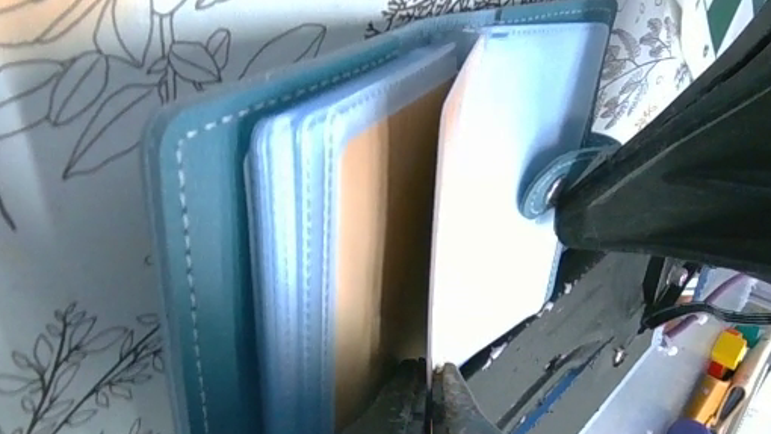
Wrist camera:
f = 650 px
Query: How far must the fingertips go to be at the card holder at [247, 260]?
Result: 2.6 in.
